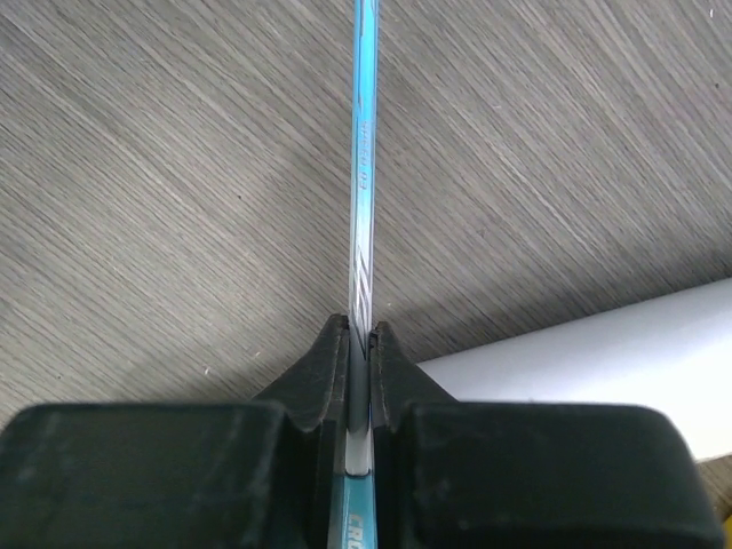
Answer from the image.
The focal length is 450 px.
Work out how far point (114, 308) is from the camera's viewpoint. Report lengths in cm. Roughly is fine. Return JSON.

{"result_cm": 19}

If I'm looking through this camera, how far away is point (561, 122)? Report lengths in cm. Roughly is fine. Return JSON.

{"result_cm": 19}

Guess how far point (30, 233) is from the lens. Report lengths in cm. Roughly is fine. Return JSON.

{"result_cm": 18}

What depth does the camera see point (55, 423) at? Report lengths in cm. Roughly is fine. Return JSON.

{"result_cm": 3}

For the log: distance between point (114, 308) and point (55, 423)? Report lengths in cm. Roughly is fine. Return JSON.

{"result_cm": 17}

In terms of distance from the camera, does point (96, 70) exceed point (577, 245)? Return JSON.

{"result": false}

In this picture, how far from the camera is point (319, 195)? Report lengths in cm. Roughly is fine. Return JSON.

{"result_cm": 19}

